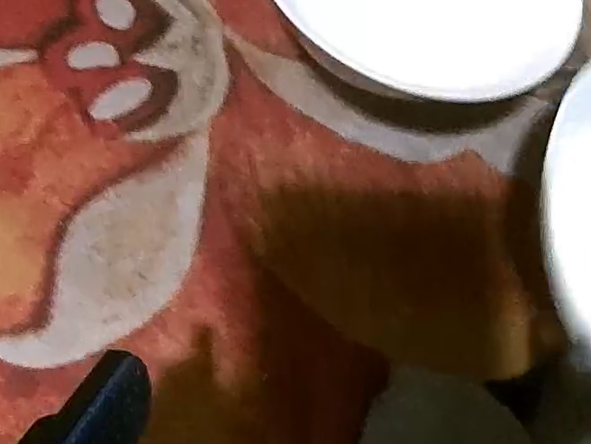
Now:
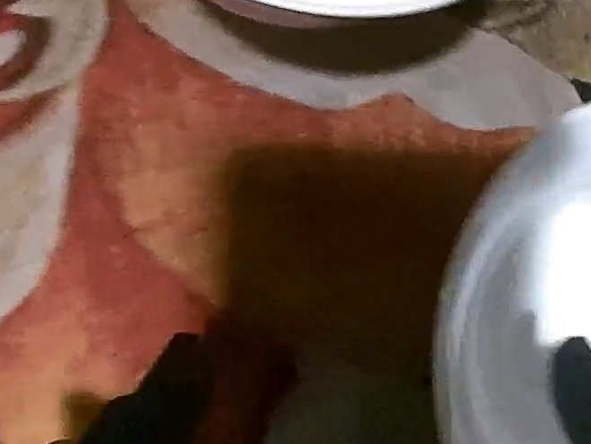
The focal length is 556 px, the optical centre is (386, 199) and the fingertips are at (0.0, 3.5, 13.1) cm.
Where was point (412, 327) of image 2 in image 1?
[483, 339]
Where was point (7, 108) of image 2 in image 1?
[140, 148]
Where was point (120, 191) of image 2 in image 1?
[248, 225]
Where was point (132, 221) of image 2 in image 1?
[259, 250]
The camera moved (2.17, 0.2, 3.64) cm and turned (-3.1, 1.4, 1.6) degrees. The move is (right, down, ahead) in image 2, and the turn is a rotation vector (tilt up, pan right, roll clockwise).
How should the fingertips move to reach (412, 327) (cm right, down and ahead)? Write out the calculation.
Match in image 1: (483, 339)
Lens distortion: too large to triangulate
Estimated depth: about 14.8 cm
Right of the camera = (x - centre x) * depth / focal length = (412 - 386) * 14.8 / 556 = 0.7 cm
Down from the camera = (y - centre y) * depth / focal length = (327 - 199) * 14.8 / 556 = 3.4 cm
Offset = (right, down, depth) - fingertips = (0.7, 3.4, 14.8) - (0.0, 3.5, 13.1) = (0.7, -0.1, 1.7) cm
Between the fingers? no
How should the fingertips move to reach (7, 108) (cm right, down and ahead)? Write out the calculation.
Match in image 1: (140, 148)
Lens distortion: too large to triangulate
Estimated depth: about 12.7 cm
Right of the camera: about -10.5 cm
Down from the camera: about -2.5 cm
Offset = (right, down, depth) - fingertips = (-10.5, -2.5, 12.7) - (0.0, 3.5, 13.1) = (-10.5, -6.0, -0.4) cm
Between the fingers? no
